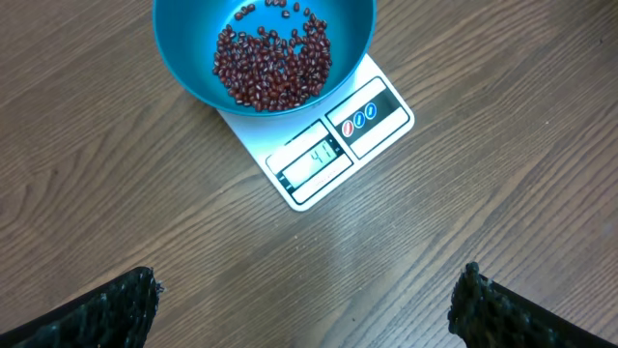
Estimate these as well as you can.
Could you tell me the side and height adjustment to line the gripper up with the blue bowl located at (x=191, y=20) (cm)?
Answer:
left: 10.3 centimetres; up: 7.3 centimetres
distance left right from fingers to the white scale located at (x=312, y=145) (cm)?
Answer:
right: 0.2 centimetres
How much more must the gripper move forward for its fingers to be level with the white scale (cm)?
Answer:
about 21.4 centimetres
